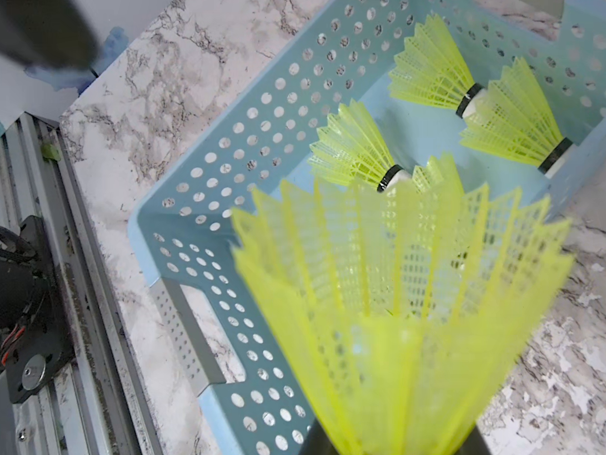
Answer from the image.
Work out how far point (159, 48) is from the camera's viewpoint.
0.536 meters
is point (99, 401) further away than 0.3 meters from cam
Yep
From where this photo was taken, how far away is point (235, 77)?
0.437 meters
